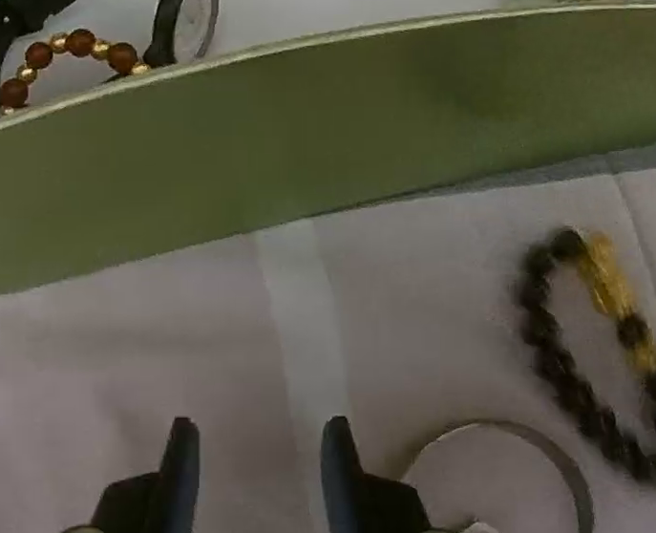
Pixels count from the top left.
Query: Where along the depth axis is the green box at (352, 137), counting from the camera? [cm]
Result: Estimated at 12.2 cm.
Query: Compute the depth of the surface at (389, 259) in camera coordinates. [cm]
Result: The camera is 15.5 cm from the surface at (389, 259).
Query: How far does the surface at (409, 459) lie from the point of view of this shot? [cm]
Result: It's 13.9 cm away.
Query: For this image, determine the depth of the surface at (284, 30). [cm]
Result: 17.7 cm, roughly.
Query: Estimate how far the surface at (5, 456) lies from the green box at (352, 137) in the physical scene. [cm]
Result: Around 11.7 cm, point to point.
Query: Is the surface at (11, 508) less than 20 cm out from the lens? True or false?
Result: true
